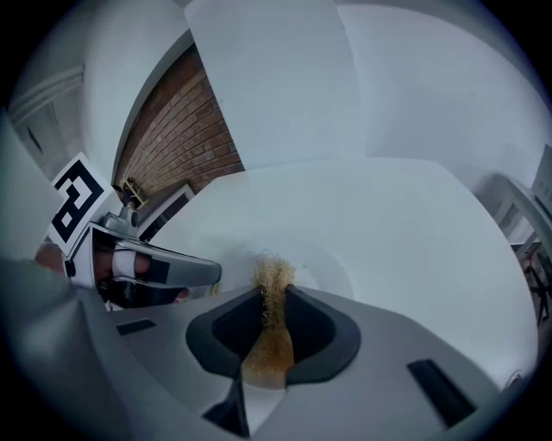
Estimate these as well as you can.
Operator: For this image, determine the depth of the point at <215, 222>.
Robot: 26.6 cm
Operator: For this image, determine the depth of the point at <246, 108>.
Robot: 31.2 cm
Operator: For this image, determine the depth of the point at <277, 239>.
Robot: 18.8 cm
Operator: For this image, determine the depth of the point at <278, 176>.
Robot: 34.6 cm
